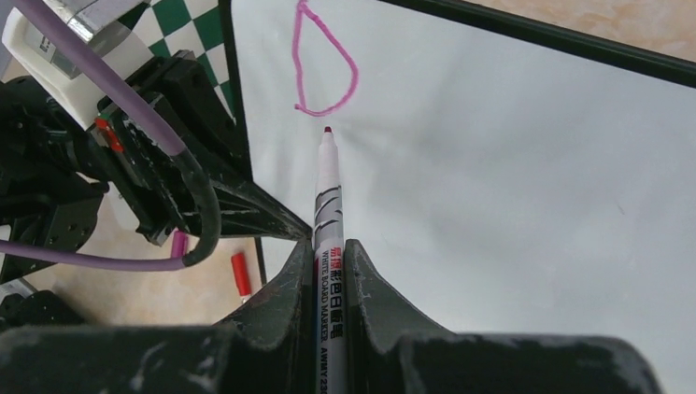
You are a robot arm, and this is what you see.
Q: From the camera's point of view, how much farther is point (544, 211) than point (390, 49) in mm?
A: 37 mm
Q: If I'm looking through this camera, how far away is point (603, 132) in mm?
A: 136 mm
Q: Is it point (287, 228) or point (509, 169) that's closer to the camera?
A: Point (509, 169)
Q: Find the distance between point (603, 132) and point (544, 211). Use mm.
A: 49 mm
